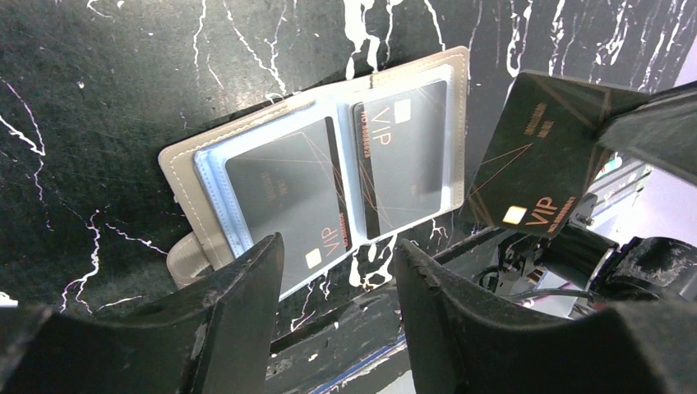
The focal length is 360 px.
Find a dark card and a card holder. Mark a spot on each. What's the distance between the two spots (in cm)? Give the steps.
Dark card: pixel (545, 159), depth ≈ 16.9 cm
Card holder: pixel (274, 172), depth ≈ 15.7 cm
Difference across the image ≈ 12.7 cm
Depth difference = 16.9 - 15.7 = 1.2 cm
Distance = sqrt(difference across the image^2 + depth difference^2) = sqrt(12.7^2 + 1.2^2) = 12.8 cm
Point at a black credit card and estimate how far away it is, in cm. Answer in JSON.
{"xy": [400, 119], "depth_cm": 18.1}
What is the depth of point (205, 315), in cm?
6.9
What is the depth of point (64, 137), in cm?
11.9
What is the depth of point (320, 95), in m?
0.163
